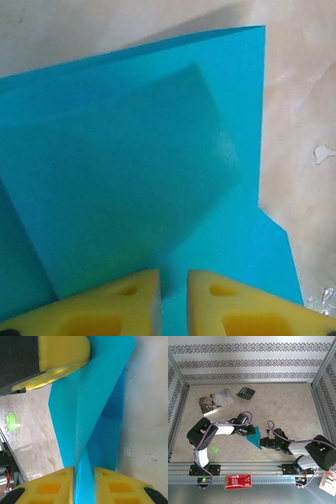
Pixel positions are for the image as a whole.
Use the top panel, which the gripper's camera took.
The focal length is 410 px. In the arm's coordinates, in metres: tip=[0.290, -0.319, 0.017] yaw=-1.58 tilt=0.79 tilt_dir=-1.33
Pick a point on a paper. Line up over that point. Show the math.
Paper: pixel (104, 158)
Spot straight below the gripper: (170, 288)
Error right in the picture ≈ -0.016 m
Error up in the picture ≈ 0.036 m
Picture right, in the arm's axes = (cos(yaw), sin(yaw)) = (cos(-1.58), sin(-1.58)) = (-0.009, -1.000)
Picture up, in the arm's axes = (-sin(yaw), cos(yaw)) = (1.000, -0.009)
Move = error right × picture right + error up × picture up = -0.016 × (-0.009, -1.000) + 0.036 × (1.000, -0.009) = (0.036, 0.016) m
Goal = tip + move = (0.290, -0.319) + (0.036, 0.016) = (0.326, -0.303) m
Length of the move = √(0.036² + 0.016²) = 0.039 m
Lined up to begin with (within 0.02 m)? 0.039 ≥ 0.02, so no
